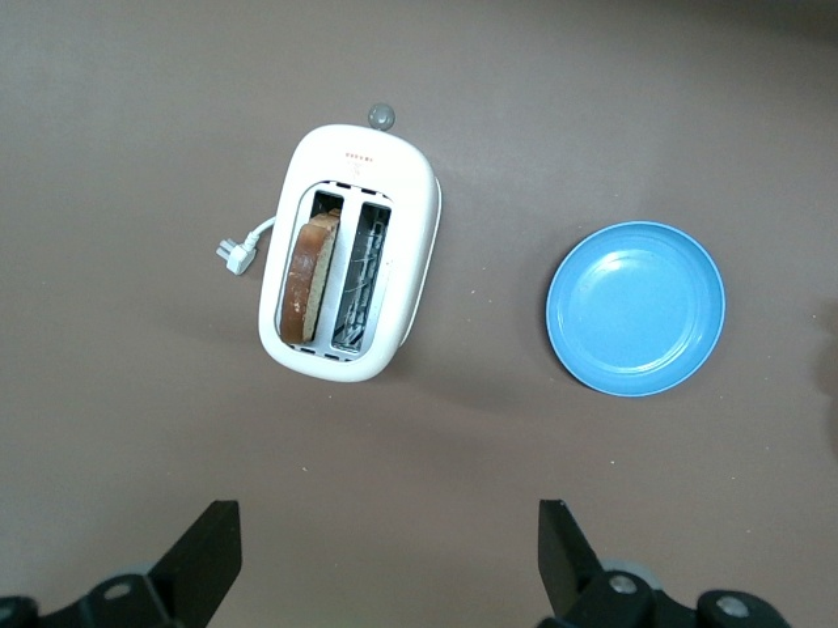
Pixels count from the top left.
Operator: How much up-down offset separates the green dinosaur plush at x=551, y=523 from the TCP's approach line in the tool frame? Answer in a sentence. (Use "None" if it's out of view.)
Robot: None
